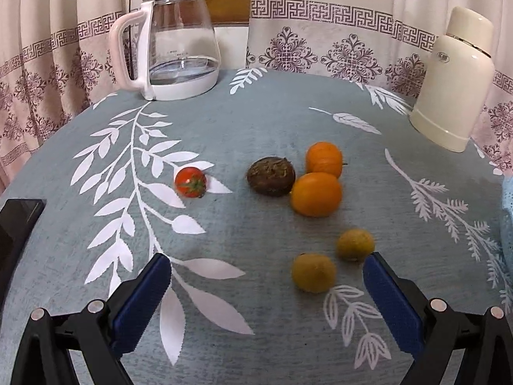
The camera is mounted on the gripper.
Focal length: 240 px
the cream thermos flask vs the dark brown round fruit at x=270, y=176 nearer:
The dark brown round fruit
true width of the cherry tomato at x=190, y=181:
27 millimeters
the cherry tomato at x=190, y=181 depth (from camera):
190 millimeters
